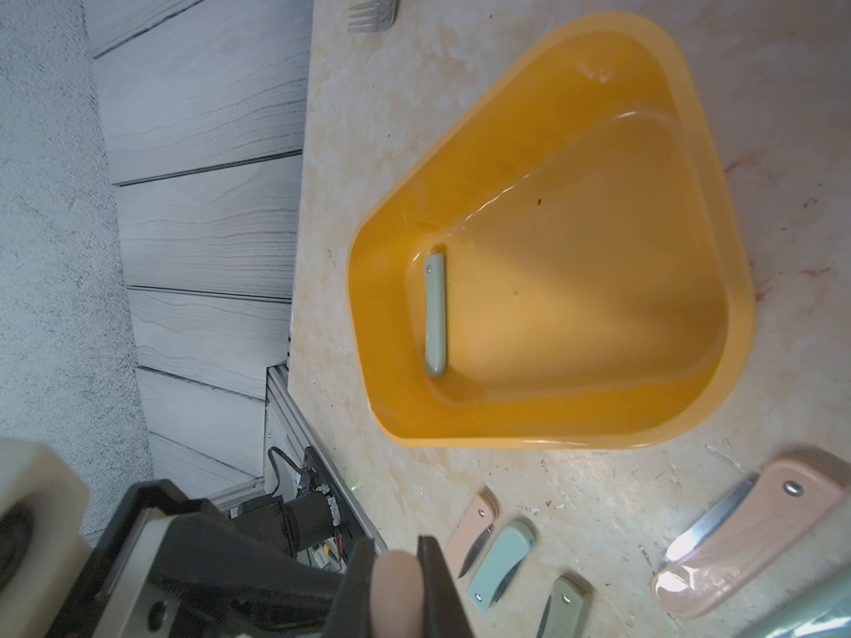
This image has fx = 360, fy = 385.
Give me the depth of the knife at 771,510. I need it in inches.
6.0 inches
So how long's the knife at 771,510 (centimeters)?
9.8 centimeters
